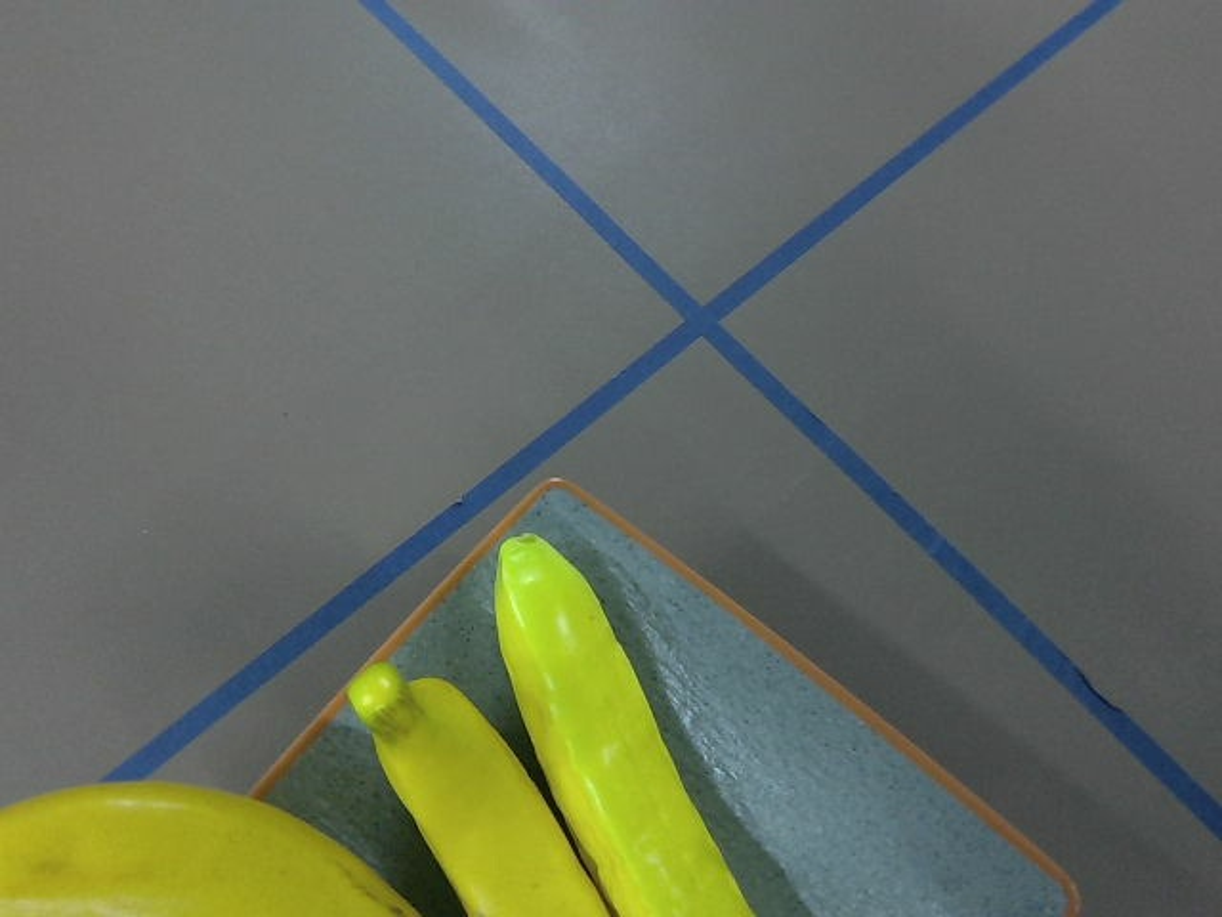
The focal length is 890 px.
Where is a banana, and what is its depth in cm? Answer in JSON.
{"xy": [493, 835], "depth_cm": 24.4}
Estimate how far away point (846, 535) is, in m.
0.36
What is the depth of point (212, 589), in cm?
35.0
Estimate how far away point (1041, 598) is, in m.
0.36
